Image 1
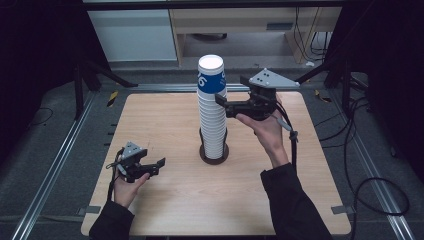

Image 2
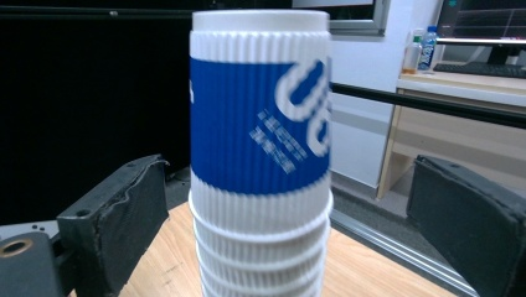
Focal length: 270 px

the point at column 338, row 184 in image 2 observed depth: 177.5 centimetres.
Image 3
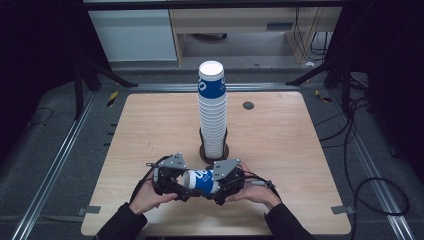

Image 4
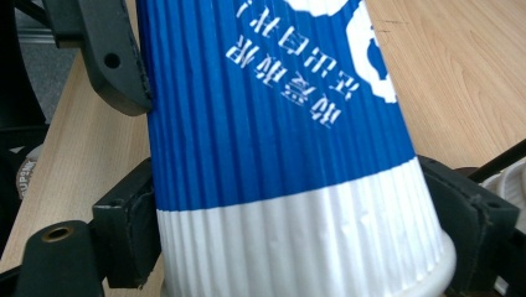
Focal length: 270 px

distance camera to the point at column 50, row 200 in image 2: 112.0 centimetres.
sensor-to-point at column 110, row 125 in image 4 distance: 18.3 centimetres.
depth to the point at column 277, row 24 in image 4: 5.1 centimetres.
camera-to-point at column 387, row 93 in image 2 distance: 107.5 centimetres.
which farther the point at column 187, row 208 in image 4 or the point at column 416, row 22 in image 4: The point at column 416, row 22 in image 4.
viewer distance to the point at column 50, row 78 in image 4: 93.0 centimetres.
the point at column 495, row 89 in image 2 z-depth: 108.9 centimetres.
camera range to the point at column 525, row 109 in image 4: 24.8 centimetres.
